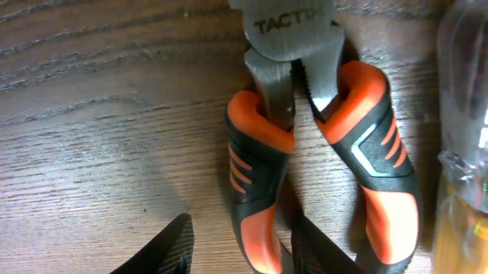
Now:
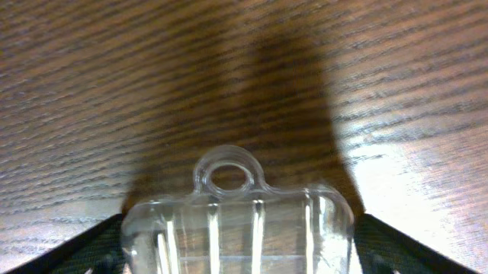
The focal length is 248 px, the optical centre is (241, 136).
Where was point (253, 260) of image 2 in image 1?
out of view
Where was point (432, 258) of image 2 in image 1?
on the gripper
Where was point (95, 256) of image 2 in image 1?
on the gripper
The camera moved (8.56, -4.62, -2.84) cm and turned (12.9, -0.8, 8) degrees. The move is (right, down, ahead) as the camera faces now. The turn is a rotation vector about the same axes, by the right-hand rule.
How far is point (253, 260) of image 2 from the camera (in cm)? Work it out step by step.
Same point in image 1: out of view, so can't triangulate
Depth ≈ 8.5 cm
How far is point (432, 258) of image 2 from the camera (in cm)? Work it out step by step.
Same point in image 1: it moves with the camera, so can't triangulate
Depth ≈ 6.1 cm
